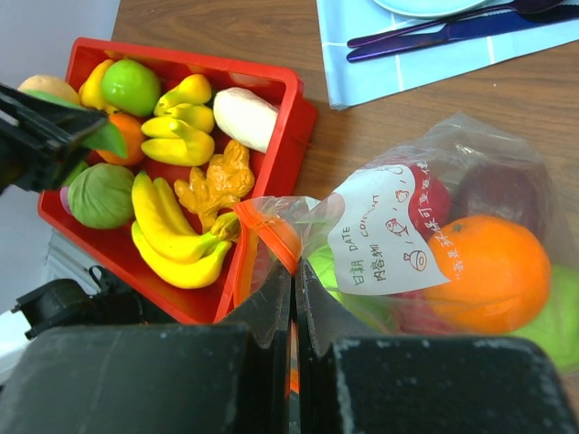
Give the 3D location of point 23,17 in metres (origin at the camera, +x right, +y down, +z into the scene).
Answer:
(-0.411, -0.308, 0.564)

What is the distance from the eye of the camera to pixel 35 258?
0.697m

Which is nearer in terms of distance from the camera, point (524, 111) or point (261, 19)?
point (524, 111)

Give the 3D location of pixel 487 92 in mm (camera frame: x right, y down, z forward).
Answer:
(180, -113, 321)

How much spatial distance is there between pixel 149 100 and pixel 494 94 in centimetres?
43.4

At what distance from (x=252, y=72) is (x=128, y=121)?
250 mm

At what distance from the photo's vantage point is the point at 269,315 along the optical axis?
8.6 cm

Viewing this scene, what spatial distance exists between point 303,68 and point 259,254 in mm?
227

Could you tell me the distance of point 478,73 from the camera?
1.068 ft

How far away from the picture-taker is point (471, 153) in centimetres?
31.4

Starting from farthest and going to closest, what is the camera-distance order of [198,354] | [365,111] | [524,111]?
1. [365,111]
2. [524,111]
3. [198,354]

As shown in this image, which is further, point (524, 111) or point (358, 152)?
point (358, 152)

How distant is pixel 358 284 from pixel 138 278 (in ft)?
1.192

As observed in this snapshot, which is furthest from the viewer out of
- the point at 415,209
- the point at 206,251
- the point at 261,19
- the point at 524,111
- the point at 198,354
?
the point at 261,19

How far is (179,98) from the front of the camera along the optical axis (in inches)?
16.05

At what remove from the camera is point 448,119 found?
0.337 meters

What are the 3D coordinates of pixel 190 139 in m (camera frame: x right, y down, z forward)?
(-0.113, -0.089, 0.416)

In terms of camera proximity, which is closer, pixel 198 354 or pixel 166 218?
pixel 198 354

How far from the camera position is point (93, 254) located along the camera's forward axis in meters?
0.501

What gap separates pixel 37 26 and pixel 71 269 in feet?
1.343

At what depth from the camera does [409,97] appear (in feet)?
1.178

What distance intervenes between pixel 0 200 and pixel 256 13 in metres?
0.531

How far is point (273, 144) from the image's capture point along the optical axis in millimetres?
349
